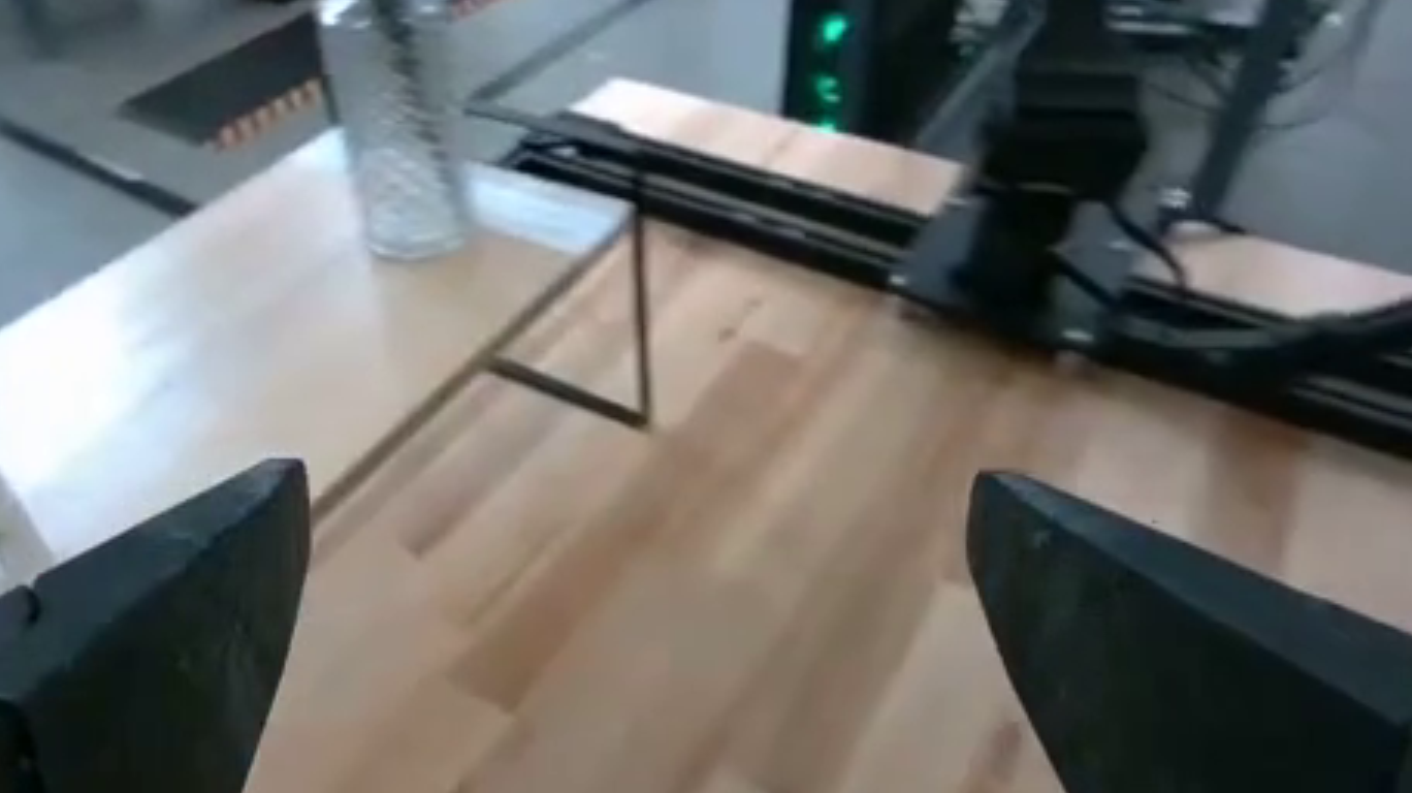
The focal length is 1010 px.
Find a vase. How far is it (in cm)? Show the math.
Location: (382, 10)
Edges: (333, 108), (447, 95)
Size in pixels = sqrt((447 - 333)^2 + (108 - 95)^2) = 115 px
True size: about 5.1 cm
Distance from the camera = focal length * true size / size in pixels = 1010 * 5.1 / 115 = 44.8 cm
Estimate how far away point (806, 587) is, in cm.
48.8
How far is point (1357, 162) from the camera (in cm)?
223.6
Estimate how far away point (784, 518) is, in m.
0.522
